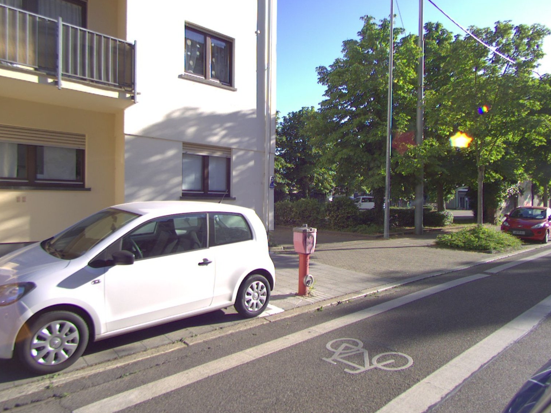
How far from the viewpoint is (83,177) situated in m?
7.41

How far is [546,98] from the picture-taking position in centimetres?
1283

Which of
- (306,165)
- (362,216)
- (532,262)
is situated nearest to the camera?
(532,262)

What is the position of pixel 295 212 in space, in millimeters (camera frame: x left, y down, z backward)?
(-925, 258, -17316)

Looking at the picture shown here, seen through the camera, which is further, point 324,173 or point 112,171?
point 324,173

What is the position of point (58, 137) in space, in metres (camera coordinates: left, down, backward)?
(4.40, -1.34, -7.00)

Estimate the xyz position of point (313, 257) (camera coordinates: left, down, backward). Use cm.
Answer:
(-96, 125, -931)

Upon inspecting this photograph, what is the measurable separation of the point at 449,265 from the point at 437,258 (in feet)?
3.60

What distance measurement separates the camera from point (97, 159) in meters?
7.47

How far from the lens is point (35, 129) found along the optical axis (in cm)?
672

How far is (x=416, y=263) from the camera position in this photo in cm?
927

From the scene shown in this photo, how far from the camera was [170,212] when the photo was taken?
4.11m

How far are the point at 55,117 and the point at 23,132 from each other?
65 cm

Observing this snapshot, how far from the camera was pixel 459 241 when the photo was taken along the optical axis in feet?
41.5

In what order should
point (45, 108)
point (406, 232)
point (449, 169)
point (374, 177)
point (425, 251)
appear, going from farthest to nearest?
1. point (449, 169)
2. point (406, 232)
3. point (374, 177)
4. point (425, 251)
5. point (45, 108)

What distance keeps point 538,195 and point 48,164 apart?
34244 millimetres

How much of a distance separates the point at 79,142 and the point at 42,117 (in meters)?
0.81

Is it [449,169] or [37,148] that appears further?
[449,169]

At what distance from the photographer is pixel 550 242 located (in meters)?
15.4

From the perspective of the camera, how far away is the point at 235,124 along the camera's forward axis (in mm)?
9292

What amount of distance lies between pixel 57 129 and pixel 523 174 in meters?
26.4

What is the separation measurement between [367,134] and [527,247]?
6.81 meters
